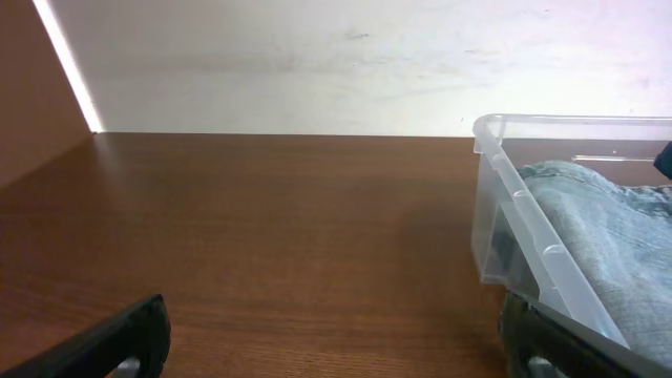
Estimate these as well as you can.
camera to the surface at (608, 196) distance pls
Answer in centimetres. Estimated at 25.9 centimetres.
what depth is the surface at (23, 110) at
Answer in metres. 0.552 metres or so.
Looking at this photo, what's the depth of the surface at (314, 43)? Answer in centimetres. Roughly 56.3 centimetres from the viewpoint.
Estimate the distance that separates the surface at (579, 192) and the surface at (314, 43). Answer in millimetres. They're about 452 millimetres apart.
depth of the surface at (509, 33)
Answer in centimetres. I'd say 52.3 centimetres.
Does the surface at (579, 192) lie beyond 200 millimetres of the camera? Yes.
